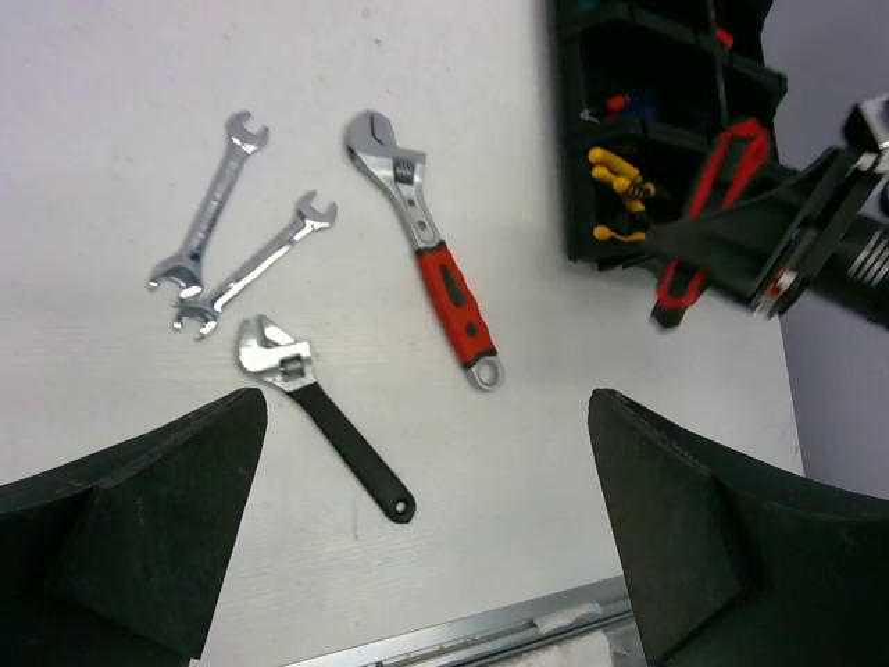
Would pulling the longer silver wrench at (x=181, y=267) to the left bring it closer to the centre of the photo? no
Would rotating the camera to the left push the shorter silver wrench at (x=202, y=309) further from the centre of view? no
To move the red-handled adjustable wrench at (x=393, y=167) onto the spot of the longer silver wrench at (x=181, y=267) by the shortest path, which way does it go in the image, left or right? left
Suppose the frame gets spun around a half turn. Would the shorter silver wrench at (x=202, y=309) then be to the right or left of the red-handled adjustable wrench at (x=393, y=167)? right
